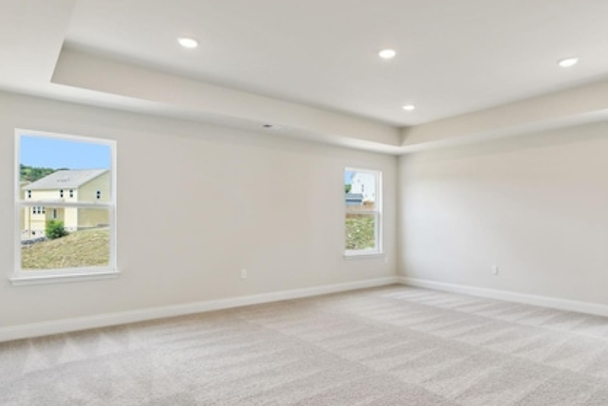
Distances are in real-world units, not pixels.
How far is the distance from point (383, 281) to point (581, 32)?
5.02 metres

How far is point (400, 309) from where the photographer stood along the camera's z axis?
209 inches

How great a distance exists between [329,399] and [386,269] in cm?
490

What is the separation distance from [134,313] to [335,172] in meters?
3.59

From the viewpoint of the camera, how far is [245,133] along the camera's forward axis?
581cm

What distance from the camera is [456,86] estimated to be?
4.61m

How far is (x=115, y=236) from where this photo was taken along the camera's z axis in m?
4.85

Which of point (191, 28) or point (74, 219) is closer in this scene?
point (191, 28)

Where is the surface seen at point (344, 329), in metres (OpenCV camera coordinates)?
(0.46, 1.40, 4.37)

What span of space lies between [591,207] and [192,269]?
17.0ft

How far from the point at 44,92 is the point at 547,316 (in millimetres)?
6137

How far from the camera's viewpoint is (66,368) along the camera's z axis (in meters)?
3.39

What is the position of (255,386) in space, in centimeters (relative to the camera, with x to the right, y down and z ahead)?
(-34, 134, 293)

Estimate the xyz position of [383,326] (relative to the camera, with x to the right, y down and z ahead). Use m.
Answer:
(0.91, 1.41, 4.45)

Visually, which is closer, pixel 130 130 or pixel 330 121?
pixel 130 130

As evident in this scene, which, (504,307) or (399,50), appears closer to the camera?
(399,50)

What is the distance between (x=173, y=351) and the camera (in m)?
3.77

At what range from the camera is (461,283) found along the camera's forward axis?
6362mm

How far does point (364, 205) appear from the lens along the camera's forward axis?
731 centimetres

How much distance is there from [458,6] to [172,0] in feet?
6.65

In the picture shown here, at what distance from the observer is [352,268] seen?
690 cm

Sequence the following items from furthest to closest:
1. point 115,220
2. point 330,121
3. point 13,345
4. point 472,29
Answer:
point 330,121
point 115,220
point 13,345
point 472,29

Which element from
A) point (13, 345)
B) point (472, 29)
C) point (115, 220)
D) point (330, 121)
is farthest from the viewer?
point (330, 121)
